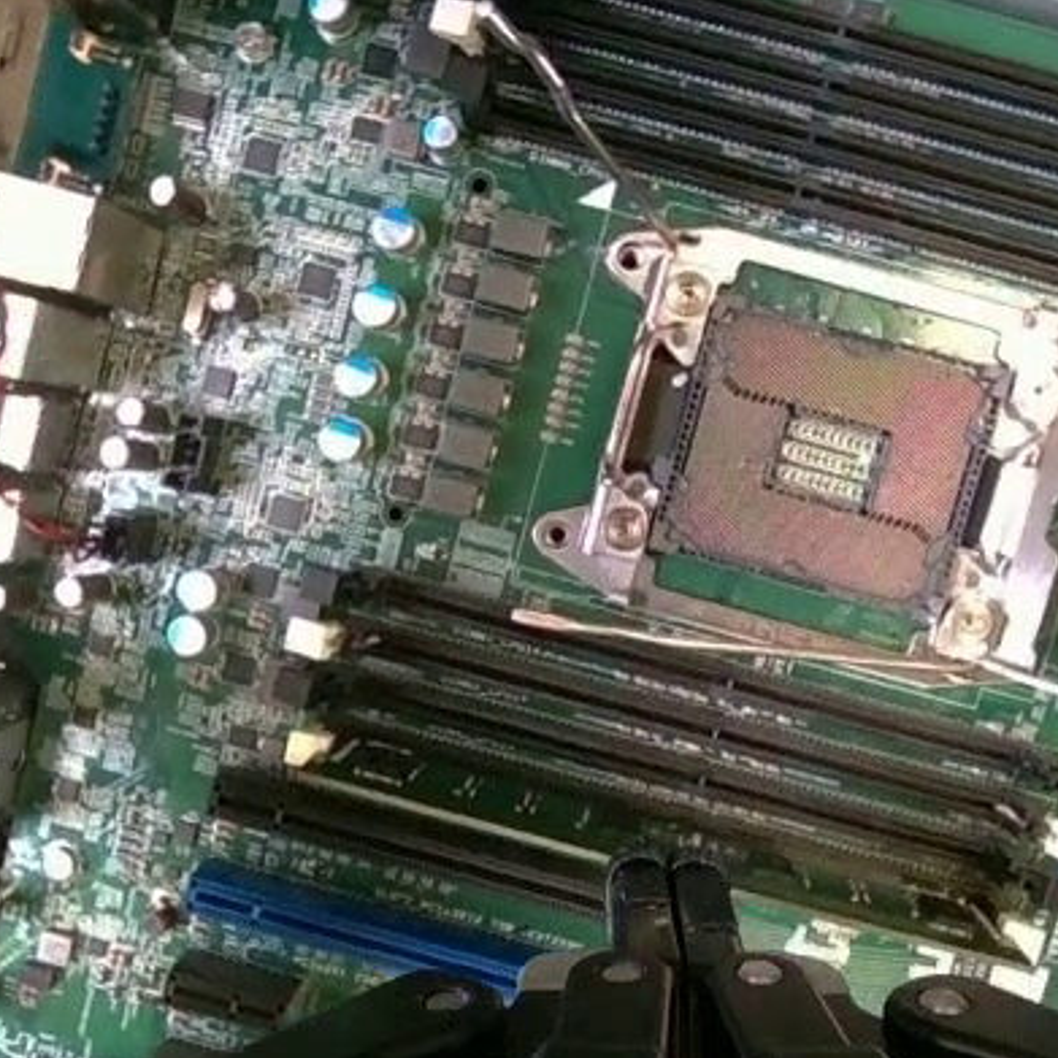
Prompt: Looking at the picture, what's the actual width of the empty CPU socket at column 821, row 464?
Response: About 5.8 cm, judging by the image.

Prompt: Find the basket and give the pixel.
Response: I don't see the basket anywhere in the frame.

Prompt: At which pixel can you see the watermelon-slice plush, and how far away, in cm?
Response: This image doesn't seem to have a watermelon-slice plush in it.

